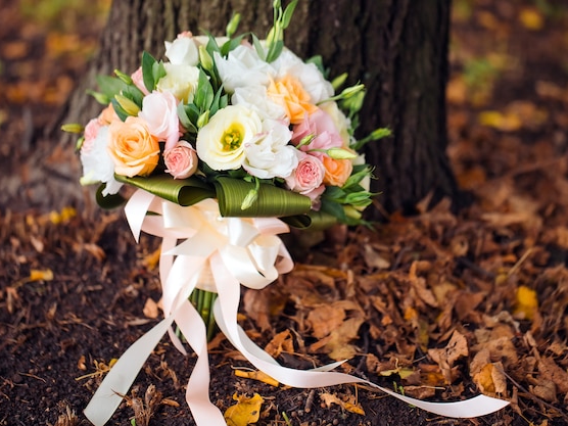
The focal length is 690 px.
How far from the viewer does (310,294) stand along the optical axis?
7.73 feet

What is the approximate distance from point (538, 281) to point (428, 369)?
664 millimetres

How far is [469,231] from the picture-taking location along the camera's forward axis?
9.10 ft

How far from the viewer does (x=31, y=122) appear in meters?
3.22

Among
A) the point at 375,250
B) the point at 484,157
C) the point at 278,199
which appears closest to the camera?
the point at 278,199

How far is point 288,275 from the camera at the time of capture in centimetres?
243

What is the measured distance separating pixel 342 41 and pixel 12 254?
146 centimetres

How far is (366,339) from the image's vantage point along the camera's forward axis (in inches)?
88.0

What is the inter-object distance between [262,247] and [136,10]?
3.94 feet

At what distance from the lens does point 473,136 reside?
3.75 m

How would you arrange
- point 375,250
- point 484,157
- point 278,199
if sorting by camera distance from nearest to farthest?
point 278,199 → point 375,250 → point 484,157

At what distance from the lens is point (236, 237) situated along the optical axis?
1957mm

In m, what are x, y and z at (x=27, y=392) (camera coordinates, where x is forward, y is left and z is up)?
(2.02, 0.75, -0.53)

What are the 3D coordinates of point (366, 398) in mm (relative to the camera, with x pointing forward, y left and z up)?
(2014, -241, -545)

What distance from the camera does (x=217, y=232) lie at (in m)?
2.07

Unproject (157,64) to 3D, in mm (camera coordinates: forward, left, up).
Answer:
(1957, 359, 422)

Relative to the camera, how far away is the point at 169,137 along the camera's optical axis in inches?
74.2

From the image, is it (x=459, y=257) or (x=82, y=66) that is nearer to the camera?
(x=459, y=257)

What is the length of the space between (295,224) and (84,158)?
654 millimetres

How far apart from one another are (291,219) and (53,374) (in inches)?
34.1

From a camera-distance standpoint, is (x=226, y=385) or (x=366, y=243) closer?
(x=226, y=385)

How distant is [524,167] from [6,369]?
98.3 inches
